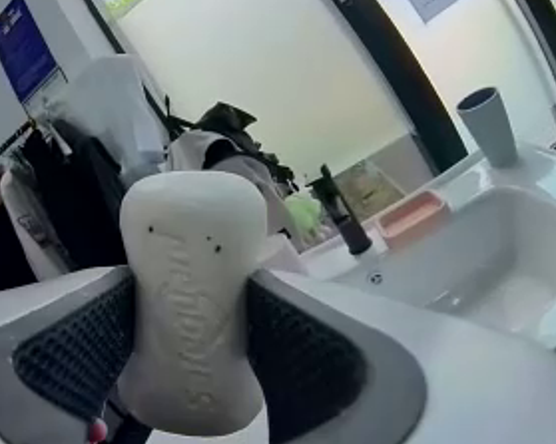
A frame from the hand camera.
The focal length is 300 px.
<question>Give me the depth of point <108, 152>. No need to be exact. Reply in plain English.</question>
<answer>Measured from the camera, point <108, 152> is 33 inches away.</answer>
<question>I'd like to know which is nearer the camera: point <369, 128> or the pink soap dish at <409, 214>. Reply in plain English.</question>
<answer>Comparing how far point <369, 128> and the pink soap dish at <409, 214> are from the camera, the nearer is the pink soap dish at <409, 214>.</answer>
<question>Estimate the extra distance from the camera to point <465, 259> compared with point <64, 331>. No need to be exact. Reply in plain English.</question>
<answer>How much farther point <465, 259> is than point <64, 331> from the camera: 17 inches.</answer>
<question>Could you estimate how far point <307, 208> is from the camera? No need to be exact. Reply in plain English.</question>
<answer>The depth at point <307, 208> is 32 inches.</answer>
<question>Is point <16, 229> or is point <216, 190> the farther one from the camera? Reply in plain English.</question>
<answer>Of point <16, 229> and point <216, 190>, the one farther from the camera is point <16, 229>.</answer>
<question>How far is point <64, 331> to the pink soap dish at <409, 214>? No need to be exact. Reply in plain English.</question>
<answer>The straight-line distance between point <64, 331> and the pink soap dish at <409, 214> is 22 inches.</answer>
